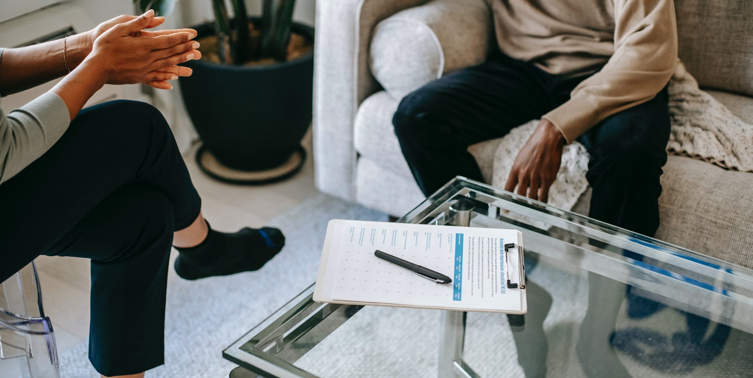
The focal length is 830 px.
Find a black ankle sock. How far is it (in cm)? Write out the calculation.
Position in the image: (229, 252)
Edges: (175, 266), (284, 239)
Apparent size = √((284 - 175)² + (266 - 239)²) = 112 px
Real size ≈ 22.2 cm
Distance = focal length · real size / apparent size = 830 · 22.2 / 112 = 164.5 cm
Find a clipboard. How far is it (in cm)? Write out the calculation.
Position in the image: (432, 251)
Edges: (321, 261), (524, 272)
Apparent size = √((524 - 321)² + (272 - 261)²) = 203 px
Real size ≈ 31.1 cm
Distance = focal length · real size / apparent size = 830 · 31.1 / 203 = 127.2 cm
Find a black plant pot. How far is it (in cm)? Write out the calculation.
Position in the image: (251, 109)
Edges: (187, 109), (310, 107)
Apparent size = √((310 - 187)² + (109 - 107)²) = 123 px
Real size ≈ 32.0 cm
Distance = focal length · real size / apparent size = 830 · 32.0 / 123 = 215.9 cm
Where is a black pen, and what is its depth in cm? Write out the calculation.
Position in the image: (414, 268)
Edges: (374, 252), (451, 281)
Apparent size = √((451 - 374)² + (281 - 252)²) = 82 px
Real size ≈ 12.4 cm
Distance = focal length · real size / apparent size = 830 · 12.4 / 82 = 125.5 cm
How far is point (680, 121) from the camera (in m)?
1.737
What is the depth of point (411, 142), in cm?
175.1
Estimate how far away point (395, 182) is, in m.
1.941
